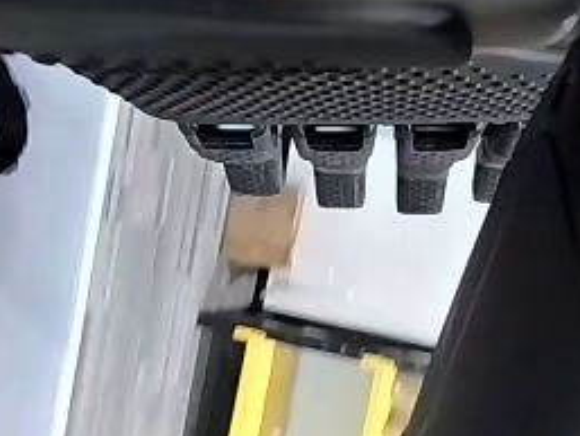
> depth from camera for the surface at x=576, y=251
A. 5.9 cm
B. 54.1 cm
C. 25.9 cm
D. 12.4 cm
A
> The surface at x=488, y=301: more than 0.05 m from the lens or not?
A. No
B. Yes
B
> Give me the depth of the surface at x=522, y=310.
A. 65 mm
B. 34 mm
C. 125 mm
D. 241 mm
A
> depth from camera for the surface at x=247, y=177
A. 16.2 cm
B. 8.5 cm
A
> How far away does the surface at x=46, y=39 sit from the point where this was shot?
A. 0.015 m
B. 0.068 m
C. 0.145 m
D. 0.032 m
B
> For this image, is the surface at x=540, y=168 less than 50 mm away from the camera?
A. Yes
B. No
B
